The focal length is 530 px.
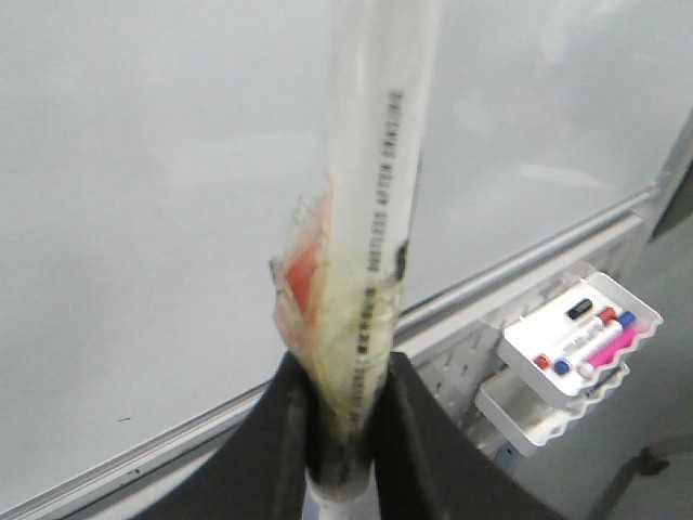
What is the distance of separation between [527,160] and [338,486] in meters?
0.312

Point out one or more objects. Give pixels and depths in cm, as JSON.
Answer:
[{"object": "marker", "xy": [381, 142], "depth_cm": 7.3}]

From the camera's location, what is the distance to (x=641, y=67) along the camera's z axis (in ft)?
1.321

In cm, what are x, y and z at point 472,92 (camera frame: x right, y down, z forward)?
(6.6, -7.7, 28.2)

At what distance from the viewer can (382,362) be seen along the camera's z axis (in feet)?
0.298

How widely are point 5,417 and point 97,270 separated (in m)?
0.071

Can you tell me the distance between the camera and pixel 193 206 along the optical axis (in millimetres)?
207

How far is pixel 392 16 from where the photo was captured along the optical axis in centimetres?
6.7

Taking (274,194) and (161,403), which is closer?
(274,194)

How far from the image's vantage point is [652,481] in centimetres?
125.6

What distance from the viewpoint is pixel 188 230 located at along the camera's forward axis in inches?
8.34

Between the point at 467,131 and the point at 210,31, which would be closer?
the point at 210,31

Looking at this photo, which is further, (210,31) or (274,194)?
(274,194)

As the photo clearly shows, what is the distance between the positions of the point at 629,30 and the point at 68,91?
35.0 centimetres

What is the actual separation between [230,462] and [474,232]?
1.059 ft

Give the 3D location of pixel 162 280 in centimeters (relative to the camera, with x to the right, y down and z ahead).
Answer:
(-7.5, 1.7, 21.8)

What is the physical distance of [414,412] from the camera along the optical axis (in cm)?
8.7

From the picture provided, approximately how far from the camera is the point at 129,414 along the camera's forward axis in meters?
0.250
